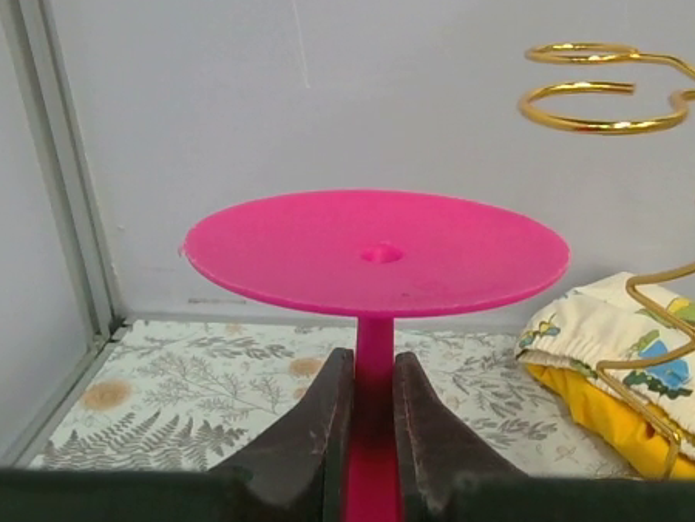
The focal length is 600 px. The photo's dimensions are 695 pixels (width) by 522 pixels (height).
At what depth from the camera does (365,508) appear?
0.12m

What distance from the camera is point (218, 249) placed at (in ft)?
0.39

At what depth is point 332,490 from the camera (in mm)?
85

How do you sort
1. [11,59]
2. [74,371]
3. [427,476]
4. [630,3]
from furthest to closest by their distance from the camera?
[74,371]
[11,59]
[630,3]
[427,476]

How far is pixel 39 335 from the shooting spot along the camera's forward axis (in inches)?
22.38

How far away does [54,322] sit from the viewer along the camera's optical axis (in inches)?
23.39

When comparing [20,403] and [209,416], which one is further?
[20,403]

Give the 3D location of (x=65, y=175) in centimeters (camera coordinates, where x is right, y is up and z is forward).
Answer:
(-26.5, 8.0, 58.6)

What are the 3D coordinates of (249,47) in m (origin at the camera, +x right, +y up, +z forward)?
(-0.085, 0.185, 0.538)

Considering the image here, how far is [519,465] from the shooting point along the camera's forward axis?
439mm

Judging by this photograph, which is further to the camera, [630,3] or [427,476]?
[630,3]

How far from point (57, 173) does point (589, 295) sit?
51.6cm

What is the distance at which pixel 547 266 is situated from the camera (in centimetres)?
11.1

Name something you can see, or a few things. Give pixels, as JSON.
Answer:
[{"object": "pink wine glass", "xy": [377, 247]}]

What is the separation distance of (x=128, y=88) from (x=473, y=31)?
0.31m

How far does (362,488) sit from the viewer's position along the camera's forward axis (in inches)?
4.71

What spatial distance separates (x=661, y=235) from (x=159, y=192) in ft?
1.64

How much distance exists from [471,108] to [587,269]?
0.21 m
